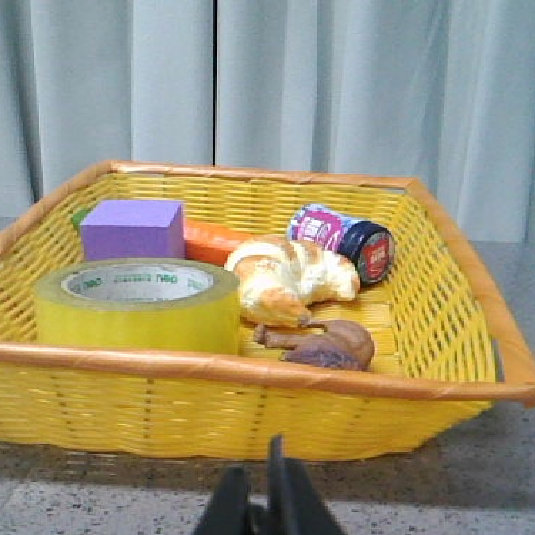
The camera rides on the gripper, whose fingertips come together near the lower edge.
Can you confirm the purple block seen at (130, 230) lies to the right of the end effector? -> No
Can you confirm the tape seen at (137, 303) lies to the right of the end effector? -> No
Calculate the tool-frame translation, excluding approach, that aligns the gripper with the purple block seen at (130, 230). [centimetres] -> 8.6 cm left, 3.3 cm down
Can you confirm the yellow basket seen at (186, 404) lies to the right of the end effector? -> No
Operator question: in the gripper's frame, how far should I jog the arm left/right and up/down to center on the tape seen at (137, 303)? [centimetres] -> 6.0 cm left, 4.0 cm down
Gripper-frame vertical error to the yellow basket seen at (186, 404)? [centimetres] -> 5.9 cm down
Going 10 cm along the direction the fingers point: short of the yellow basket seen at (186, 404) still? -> Yes
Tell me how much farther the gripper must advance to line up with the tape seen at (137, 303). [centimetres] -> Approx. 22.8 cm
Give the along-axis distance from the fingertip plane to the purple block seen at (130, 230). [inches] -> Approx. 14.2 in
